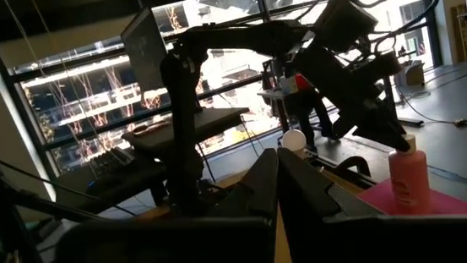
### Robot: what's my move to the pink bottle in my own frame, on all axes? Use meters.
0.20 right, 0.15 down and 0.24 forward

